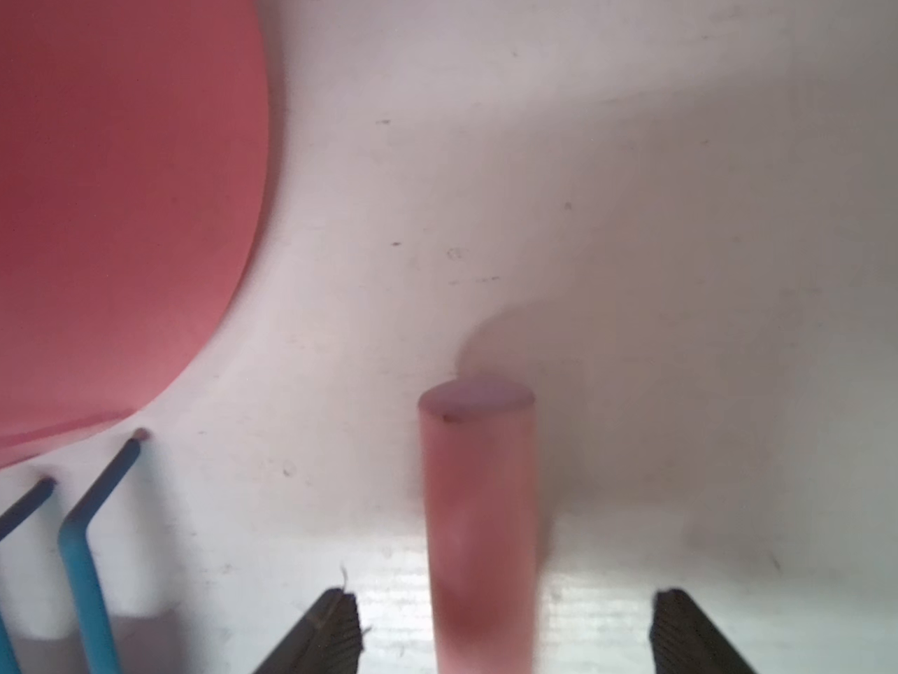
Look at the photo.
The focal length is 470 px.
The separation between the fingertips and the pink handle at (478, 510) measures 21 mm.
